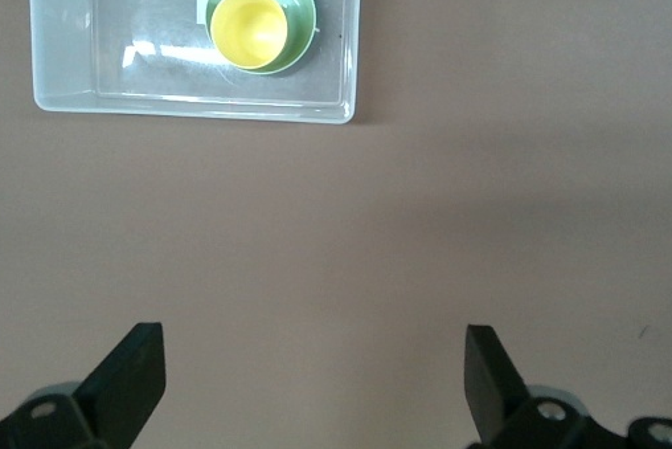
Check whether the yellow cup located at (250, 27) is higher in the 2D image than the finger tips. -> Yes.
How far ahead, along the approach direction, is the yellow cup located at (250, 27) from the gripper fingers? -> Approximately 38.5 cm.
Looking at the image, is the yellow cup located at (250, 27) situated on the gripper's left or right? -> The answer is left.
